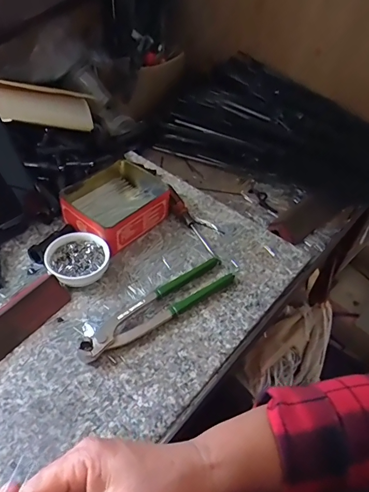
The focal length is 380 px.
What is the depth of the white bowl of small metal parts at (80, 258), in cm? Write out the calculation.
Edge pixels: (43, 257), (110, 257)
True size parallel to the image plane: about 8.0 cm
Size in pixels = 110 - 43 = 67 px
Distance = focal length * true size / size in pixels = 380 * 8.0 / 67 = 45.4 cm
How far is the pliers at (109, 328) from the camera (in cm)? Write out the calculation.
Edge pixels: (80, 359), (229, 273)
True size parallel to the image plane: about 19.5 cm
Size in pixels = sqrt((229 - 80)^2 + (359 - 273)^2) = 172 px
Distance = focal length * true size / size in pixels = 380 * 19.5 / 172 = 43.1 cm
